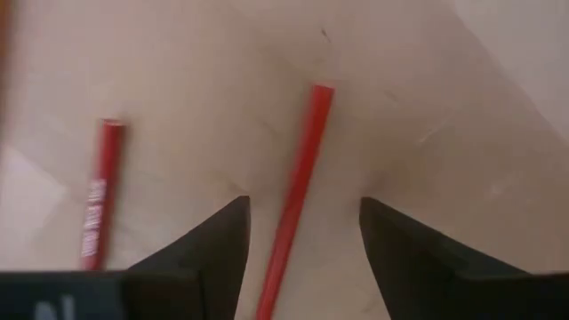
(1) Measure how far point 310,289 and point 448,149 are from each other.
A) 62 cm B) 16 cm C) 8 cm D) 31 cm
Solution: C
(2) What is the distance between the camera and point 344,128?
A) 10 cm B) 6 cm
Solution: A
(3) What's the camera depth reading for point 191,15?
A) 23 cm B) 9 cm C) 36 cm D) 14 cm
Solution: B
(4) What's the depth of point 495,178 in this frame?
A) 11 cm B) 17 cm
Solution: A
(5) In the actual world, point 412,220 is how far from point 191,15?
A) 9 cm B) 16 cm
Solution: A
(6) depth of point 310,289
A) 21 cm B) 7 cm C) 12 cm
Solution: C
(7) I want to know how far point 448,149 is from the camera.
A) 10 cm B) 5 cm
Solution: A
